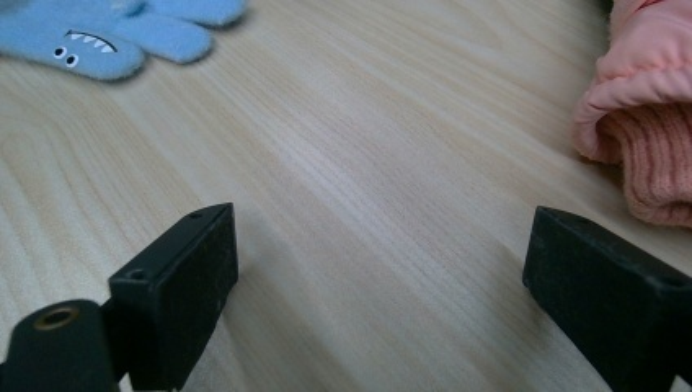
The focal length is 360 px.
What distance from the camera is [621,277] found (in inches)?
2.39

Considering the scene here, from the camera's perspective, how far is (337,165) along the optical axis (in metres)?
0.121

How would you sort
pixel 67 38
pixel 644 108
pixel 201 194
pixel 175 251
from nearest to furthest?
pixel 175 251
pixel 644 108
pixel 201 194
pixel 67 38

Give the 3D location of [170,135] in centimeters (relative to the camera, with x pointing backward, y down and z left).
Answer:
(-12.7, -2.2, 6.3)

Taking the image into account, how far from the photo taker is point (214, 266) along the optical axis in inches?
2.91

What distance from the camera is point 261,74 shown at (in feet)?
0.463

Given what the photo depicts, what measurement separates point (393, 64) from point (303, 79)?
38mm

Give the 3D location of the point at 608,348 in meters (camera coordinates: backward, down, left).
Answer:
(-0.063, 0.028, -0.047)

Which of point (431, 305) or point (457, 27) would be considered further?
point (457, 27)

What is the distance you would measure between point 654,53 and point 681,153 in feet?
0.084

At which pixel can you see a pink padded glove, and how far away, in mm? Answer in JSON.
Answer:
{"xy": [643, 140], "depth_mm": 94}

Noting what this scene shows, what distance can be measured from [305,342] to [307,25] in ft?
0.425

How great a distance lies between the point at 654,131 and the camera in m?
0.091

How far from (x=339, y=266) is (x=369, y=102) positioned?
6.5 centimetres

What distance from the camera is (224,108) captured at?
0.435ft

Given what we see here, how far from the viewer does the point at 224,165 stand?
120 mm

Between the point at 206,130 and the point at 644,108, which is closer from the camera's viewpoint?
the point at 644,108

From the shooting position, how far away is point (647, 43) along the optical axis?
0.087 m
